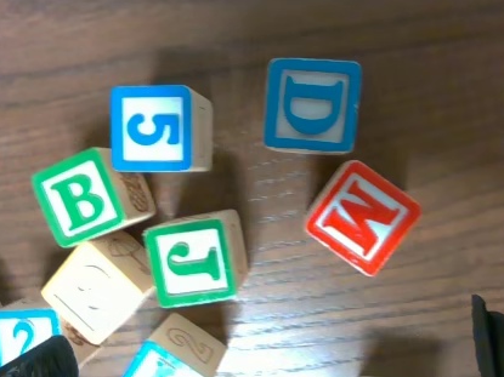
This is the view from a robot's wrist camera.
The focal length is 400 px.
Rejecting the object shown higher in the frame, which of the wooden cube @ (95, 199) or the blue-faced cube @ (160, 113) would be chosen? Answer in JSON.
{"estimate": "the wooden cube"}

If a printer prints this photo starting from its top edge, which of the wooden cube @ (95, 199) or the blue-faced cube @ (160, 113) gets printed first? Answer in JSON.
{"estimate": "the blue-faced cube"}

